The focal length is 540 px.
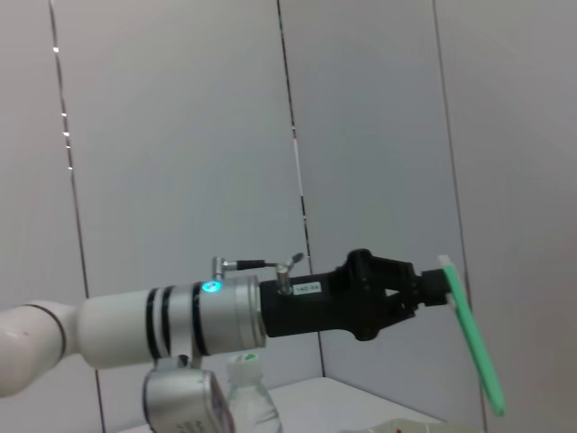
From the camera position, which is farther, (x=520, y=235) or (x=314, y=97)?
(x=314, y=97)

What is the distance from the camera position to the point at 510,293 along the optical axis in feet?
2.091

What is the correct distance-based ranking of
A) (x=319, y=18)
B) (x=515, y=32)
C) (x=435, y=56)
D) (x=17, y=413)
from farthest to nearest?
1. (x=319, y=18)
2. (x=17, y=413)
3. (x=435, y=56)
4. (x=515, y=32)

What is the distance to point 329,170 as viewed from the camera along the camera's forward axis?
95.8 cm

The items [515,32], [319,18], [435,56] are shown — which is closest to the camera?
[515,32]

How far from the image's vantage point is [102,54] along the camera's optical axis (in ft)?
2.983

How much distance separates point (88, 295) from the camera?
2.885ft

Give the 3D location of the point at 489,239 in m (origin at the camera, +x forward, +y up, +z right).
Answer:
(0.655, -0.026, 0.233)

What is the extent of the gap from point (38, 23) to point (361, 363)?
762 millimetres

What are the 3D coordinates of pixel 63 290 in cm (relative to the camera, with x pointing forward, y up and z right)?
(86.4, -11.3, -36.3)

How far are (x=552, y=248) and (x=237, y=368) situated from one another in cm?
35.0

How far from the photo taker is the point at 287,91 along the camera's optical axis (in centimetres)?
105.4

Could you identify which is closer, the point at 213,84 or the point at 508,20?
the point at 508,20

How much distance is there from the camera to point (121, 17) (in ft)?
3.039

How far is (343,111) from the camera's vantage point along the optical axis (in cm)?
90.1

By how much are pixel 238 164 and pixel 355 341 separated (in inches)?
14.92

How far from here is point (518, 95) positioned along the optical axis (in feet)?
1.963

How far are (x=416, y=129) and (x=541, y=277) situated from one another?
25.9 cm

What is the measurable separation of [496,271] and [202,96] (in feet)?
1.943

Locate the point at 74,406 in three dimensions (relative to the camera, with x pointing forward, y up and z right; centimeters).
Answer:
(86.4, -29.6, -34.6)

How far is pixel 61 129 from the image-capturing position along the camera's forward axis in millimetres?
875

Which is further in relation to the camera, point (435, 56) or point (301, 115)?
point (301, 115)

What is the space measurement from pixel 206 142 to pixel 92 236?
0.830ft
